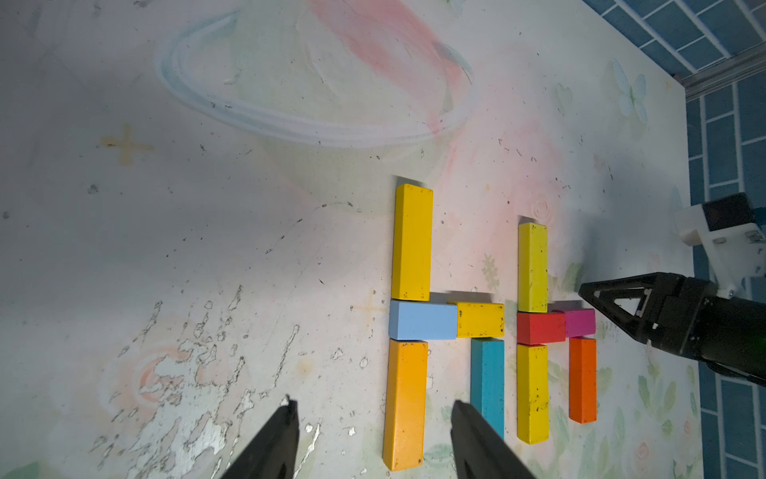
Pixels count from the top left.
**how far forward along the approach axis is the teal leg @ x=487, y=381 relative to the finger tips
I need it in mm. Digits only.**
109

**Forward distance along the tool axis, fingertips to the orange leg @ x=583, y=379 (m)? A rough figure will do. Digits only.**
0.15

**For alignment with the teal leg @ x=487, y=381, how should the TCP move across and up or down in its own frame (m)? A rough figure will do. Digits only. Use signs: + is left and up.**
[-0.10, -0.12]

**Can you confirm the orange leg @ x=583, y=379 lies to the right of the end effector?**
Yes

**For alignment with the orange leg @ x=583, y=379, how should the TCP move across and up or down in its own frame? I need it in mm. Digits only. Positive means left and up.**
[-238, -171]

